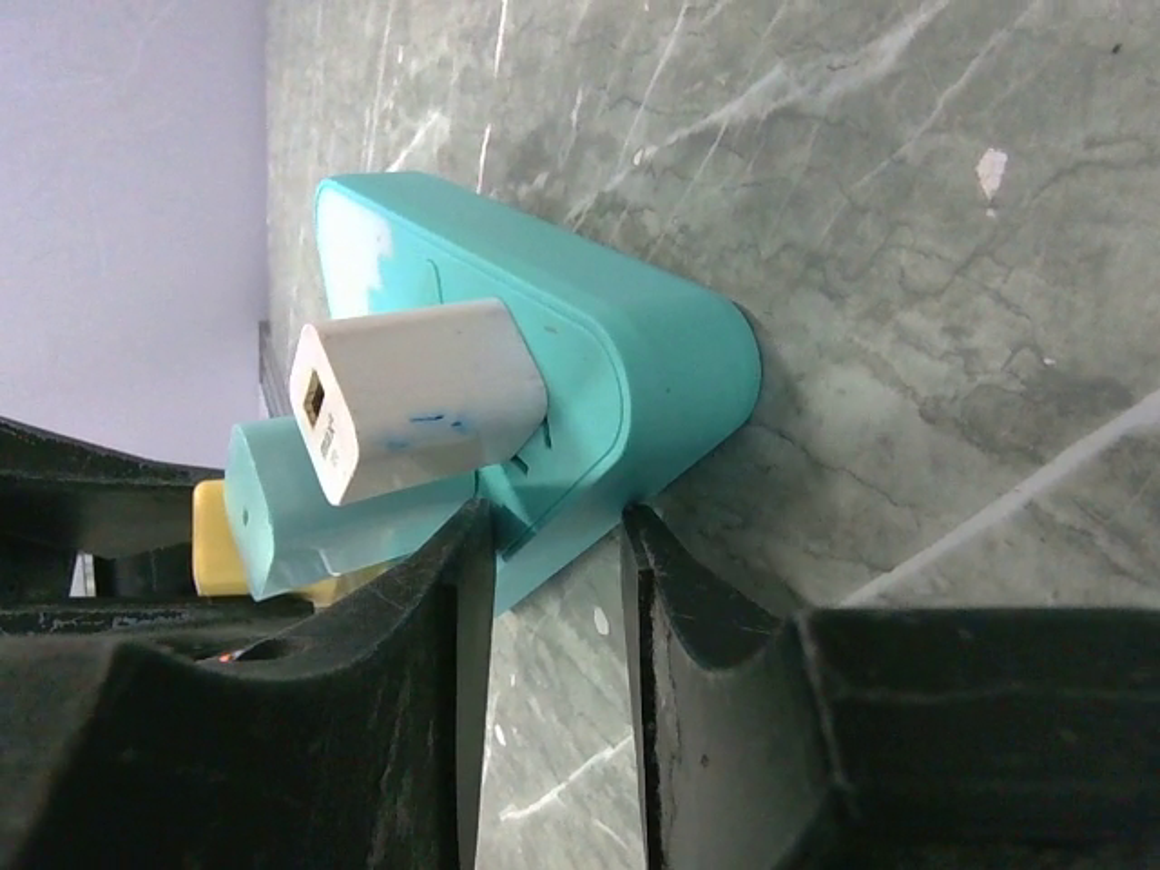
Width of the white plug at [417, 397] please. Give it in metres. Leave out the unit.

0.028

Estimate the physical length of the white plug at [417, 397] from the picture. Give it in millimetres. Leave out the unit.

41

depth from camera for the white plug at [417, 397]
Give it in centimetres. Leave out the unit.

11.2

